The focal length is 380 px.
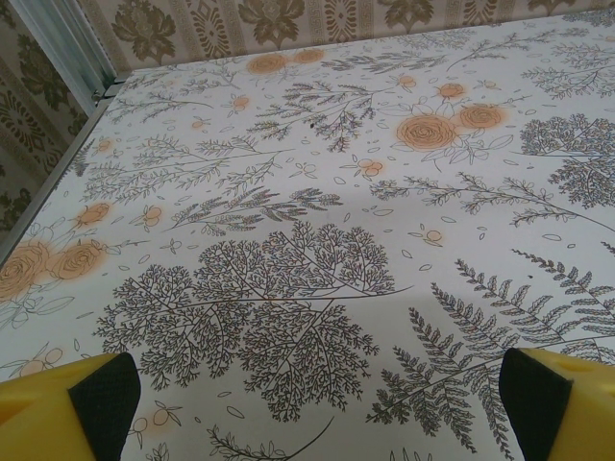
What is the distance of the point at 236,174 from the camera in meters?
0.260

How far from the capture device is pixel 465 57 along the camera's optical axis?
31.8 centimetres

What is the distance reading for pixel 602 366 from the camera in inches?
3.03

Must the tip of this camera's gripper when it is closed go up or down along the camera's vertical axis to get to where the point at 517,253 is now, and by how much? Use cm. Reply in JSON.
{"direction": "up", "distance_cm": 2.3}

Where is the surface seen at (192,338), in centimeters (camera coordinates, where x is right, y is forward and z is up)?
(-5.8, 18.4, -5.3)

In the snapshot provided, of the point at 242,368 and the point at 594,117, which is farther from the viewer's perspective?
the point at 594,117

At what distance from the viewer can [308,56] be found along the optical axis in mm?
358

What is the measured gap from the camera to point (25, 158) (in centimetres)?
34.9

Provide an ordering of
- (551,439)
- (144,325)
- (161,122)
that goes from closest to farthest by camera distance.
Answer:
1. (551,439)
2. (144,325)
3. (161,122)

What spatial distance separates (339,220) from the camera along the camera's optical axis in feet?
0.721

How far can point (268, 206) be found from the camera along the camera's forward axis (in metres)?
0.236

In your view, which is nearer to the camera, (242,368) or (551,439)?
(551,439)

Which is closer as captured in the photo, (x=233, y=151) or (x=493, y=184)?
(x=493, y=184)

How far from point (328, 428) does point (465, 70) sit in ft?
0.945

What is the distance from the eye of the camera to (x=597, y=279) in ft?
0.572

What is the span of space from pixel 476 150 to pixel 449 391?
15.7cm

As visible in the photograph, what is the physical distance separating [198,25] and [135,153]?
192 millimetres

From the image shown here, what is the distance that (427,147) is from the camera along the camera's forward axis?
250 millimetres

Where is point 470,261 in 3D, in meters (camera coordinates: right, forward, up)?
(0.081, 0.190, -0.016)

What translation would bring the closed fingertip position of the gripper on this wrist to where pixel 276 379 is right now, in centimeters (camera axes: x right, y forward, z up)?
(-1.7, 7.2, -3.2)

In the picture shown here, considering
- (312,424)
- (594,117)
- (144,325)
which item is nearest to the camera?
(312,424)

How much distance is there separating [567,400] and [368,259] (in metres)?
0.132

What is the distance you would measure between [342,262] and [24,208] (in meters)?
0.317

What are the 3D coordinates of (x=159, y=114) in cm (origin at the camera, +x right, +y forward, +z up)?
(-13.4, 32.8, 10.2)

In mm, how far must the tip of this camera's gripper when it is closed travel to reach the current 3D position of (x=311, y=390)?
75

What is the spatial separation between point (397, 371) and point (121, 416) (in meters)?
0.111

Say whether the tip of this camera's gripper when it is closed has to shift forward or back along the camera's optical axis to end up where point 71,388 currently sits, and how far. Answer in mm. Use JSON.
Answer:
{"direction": "back", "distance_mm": 22}
